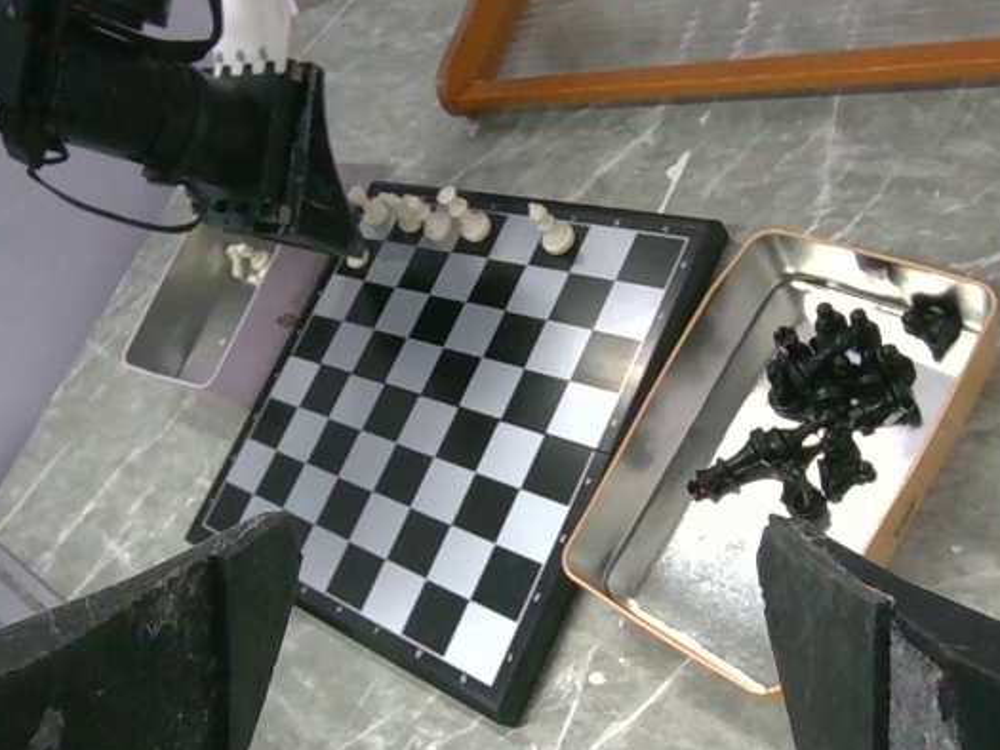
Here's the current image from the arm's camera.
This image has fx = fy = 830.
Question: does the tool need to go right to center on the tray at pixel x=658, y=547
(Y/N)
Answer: Y

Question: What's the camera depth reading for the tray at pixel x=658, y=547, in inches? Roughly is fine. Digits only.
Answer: 16

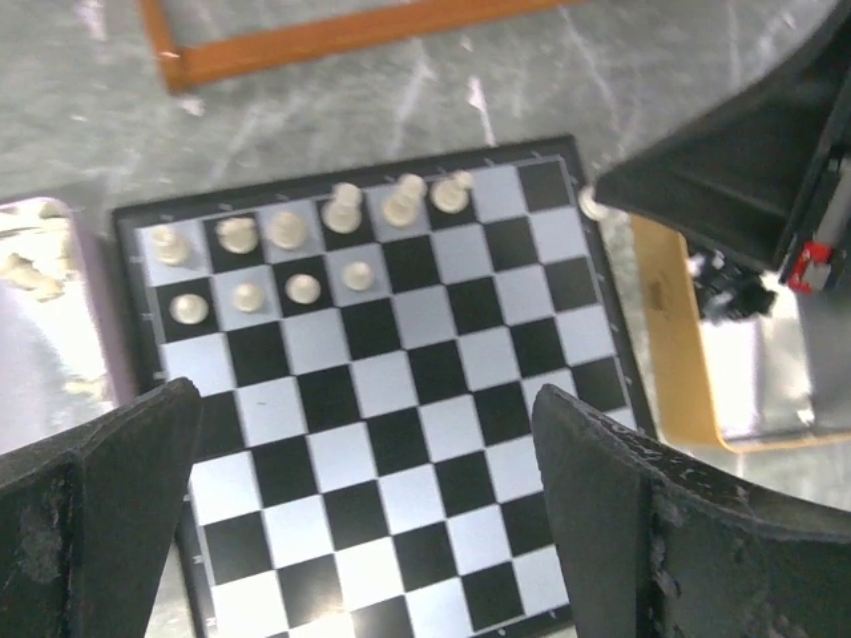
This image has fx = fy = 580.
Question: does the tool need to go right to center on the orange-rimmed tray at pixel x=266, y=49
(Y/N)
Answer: N

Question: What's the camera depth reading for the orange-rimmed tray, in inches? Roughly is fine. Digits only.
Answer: 13

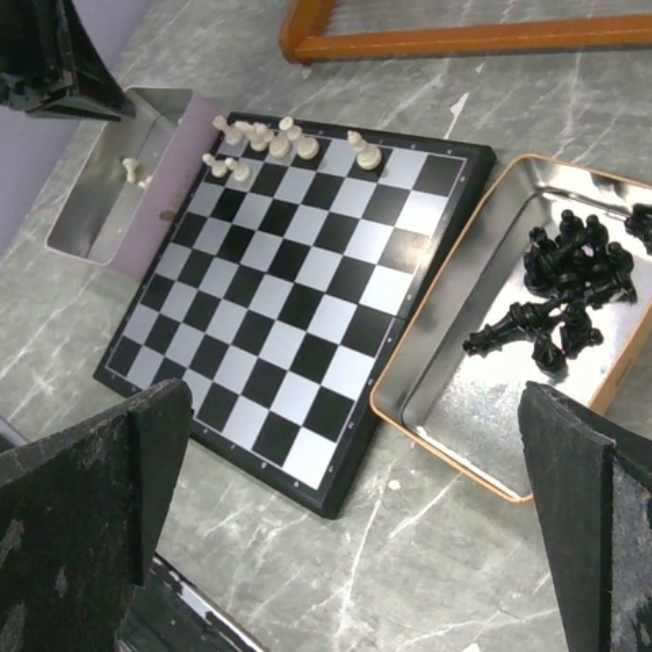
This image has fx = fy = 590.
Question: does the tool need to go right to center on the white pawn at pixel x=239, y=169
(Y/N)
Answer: N

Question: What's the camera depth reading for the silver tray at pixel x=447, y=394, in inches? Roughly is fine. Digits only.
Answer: 15

